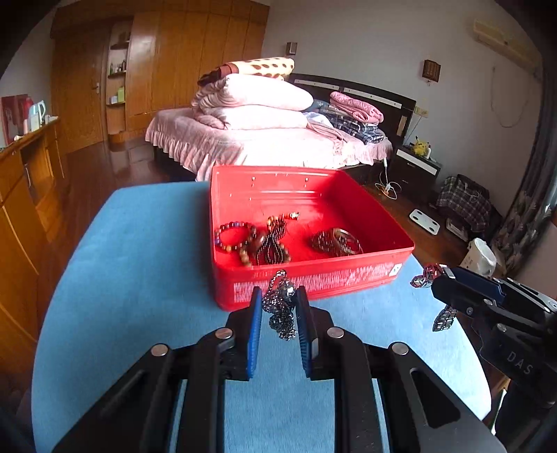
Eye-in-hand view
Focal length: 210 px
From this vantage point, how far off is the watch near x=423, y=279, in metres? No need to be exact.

Roughly 0.14 m from the viewpoint.

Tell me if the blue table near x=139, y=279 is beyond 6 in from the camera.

Yes

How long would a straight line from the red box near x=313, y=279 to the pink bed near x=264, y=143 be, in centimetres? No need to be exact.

Best guess: 88 cm.

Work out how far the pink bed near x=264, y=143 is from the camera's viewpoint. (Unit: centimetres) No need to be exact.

Depth: 94 cm.

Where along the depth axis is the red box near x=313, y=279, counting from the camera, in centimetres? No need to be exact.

The camera is 21 cm from the red box near x=313, y=279.

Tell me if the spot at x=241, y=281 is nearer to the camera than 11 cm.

No

